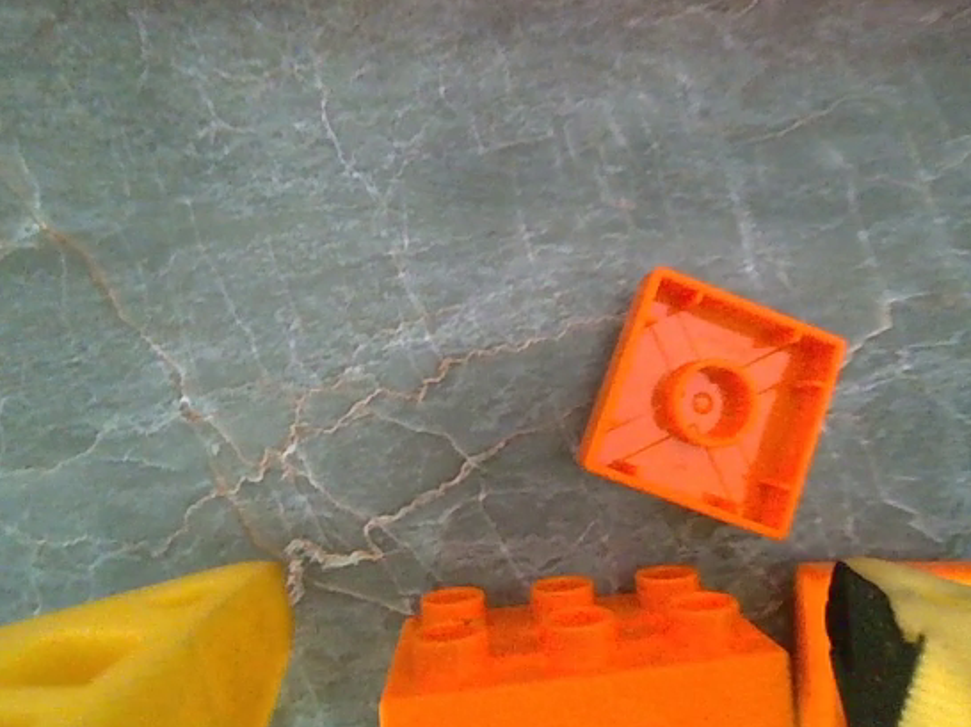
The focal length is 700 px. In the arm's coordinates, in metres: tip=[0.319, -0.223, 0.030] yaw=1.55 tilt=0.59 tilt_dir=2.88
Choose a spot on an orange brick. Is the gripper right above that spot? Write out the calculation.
Orange brick: at (655, 674)
Going straight down, the gripper lands at: (551, 598)
Gap right in the picture ≈ 0.010 m
Gap up in the picture ≈ -0.006 m
Picture right, in the arm's axes = (cos(yaw), sin(yaw)) = (cos(1.55), sin(1.55)) = (0.021, 1.000)
Picture up, in the arm's axes = (-sin(yaw), cos(yaw)) = (-1.000, 0.021)
Move = gap right × picture right + gap up × picture up = 0.010 × (0.021, 1.000) + (-0.006) × (-1.000, 0.021) = (0.006, 0.010) m
New position = tip + move = (0.319, -0.223) + (0.006, 0.010) = (0.325, -0.213) m
Distance to move = √(0.006² + 0.010²) = 0.012 m
Lined up (within 0.02 m)? 0.012 < 0.02, so yes
